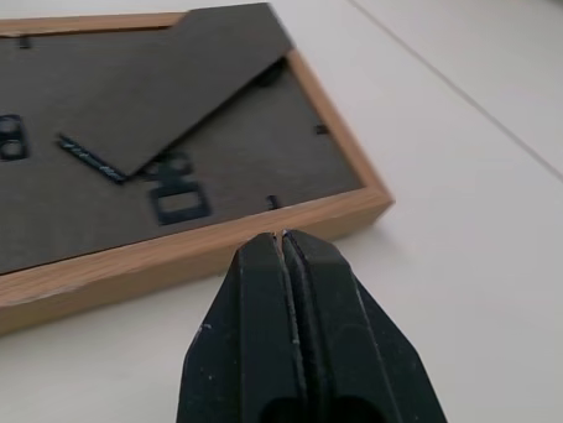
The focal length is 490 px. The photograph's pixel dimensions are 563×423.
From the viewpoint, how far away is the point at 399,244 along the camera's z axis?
0.22 meters

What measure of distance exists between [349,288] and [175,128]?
12.0 cm

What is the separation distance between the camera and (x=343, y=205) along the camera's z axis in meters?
0.19

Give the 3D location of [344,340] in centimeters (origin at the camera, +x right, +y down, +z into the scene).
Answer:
(0.8, 1.7, 6.5)

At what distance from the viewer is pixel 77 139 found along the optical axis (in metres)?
0.16

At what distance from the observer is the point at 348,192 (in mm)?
194

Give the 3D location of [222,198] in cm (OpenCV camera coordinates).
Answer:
(-2.1, -0.5, 17.0)

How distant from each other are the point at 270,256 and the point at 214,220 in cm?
8.5

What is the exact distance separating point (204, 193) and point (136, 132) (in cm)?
3.3

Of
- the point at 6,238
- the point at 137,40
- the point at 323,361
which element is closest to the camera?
the point at 323,361

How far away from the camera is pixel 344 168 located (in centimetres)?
20.1

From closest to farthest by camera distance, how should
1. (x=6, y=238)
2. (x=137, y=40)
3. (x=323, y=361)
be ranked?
(x=323, y=361) → (x=6, y=238) → (x=137, y=40)

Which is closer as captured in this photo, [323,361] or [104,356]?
[323,361]

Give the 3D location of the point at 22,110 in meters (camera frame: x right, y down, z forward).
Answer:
(-0.092, -0.036, 0.163)

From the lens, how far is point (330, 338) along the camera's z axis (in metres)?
0.07

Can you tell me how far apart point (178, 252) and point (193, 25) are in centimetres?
10.8

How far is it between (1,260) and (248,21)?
0.15 metres

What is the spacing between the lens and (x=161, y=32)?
204 mm

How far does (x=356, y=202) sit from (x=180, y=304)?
0.08 meters

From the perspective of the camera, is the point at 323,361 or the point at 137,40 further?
the point at 137,40

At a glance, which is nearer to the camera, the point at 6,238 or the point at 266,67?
the point at 6,238

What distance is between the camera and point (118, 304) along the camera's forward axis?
16.0cm

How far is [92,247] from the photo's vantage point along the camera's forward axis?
5.62 inches
